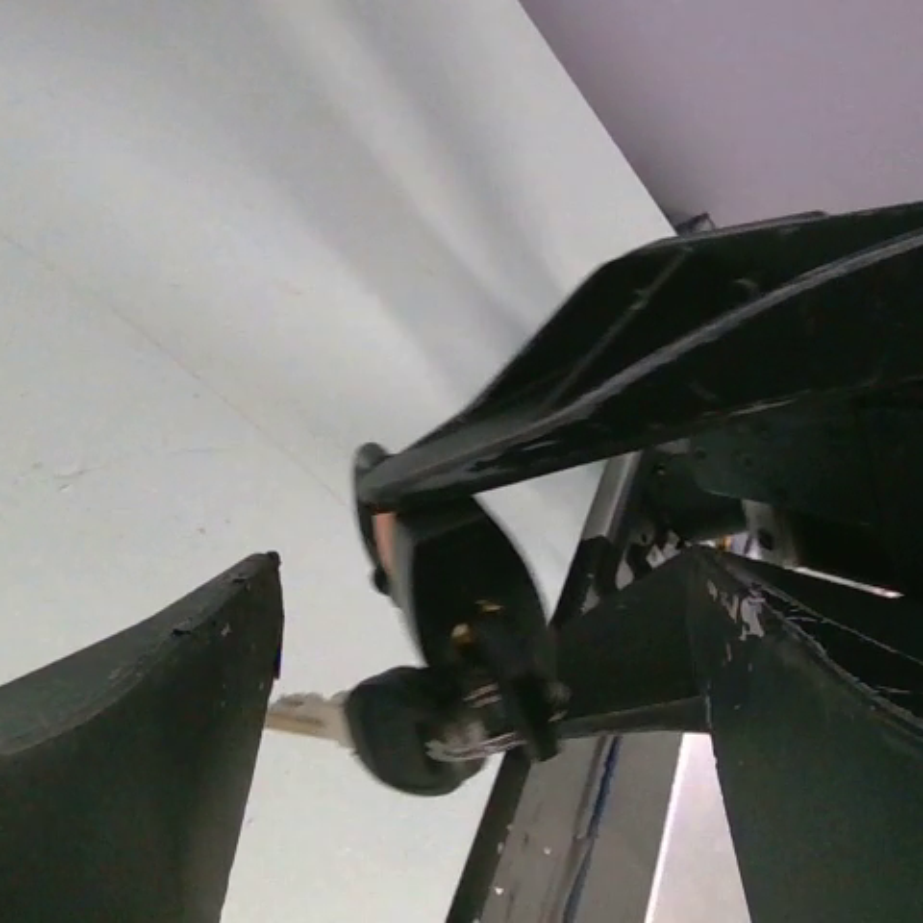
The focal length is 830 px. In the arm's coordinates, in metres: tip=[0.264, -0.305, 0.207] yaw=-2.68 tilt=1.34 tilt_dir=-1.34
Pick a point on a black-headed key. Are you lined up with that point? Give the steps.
Black-headed key: at (418, 727)
Where the gripper would land, going straight down: (481, 568)
Gap right in the image ≈ -0.007 m
Gap up in the image ≈ -0.028 m
Image right, in the arm's axes = (cos(yaw), sin(yaw)) = (cos(-2.68), sin(-2.68)) = (-0.895, -0.445)
Image up, in the arm's axes = (-sin(yaw), cos(yaw)) = (0.445, -0.895)
Move = gap right * image right + gap up * image up = -0.007 * (-0.895, -0.445) + (-0.028) * (0.445, -0.895) = (-0.006, 0.028) m
Target = tip + move = (0.264, -0.305) + (-0.006, 0.028) = (0.258, -0.277) m
Length of the move = sqrt((-0.006)^2 + 0.028^2) = 0.029 m
Lined up (within 0.02 m)? 0.029 >= 0.02, so no
